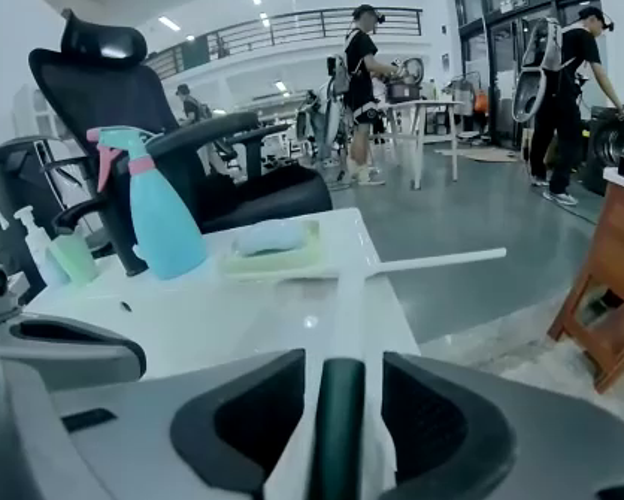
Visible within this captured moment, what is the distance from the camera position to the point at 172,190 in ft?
0.860

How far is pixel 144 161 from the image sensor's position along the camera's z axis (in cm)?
23.3

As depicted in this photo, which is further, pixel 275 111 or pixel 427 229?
pixel 275 111

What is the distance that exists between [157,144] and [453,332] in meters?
0.897

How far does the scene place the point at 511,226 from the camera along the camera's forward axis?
1055 mm

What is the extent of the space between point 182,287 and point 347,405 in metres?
0.240

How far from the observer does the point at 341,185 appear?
7.703ft

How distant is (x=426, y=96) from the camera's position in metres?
1.694

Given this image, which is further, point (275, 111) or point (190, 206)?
point (275, 111)

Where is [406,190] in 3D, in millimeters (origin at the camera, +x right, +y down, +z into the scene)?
(851, -548, 1885)

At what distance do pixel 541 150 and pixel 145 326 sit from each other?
8.754 feet

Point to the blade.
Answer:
[439,261]

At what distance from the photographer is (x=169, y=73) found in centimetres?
456.1

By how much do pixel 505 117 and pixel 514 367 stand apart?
4.608m

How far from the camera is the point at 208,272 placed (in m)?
0.268

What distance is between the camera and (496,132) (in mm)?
3184

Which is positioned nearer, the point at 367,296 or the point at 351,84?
the point at 367,296

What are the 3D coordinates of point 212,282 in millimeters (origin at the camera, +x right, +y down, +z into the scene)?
(-113, 37, 249)

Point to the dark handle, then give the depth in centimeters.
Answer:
(336,429), 7.5 centimeters
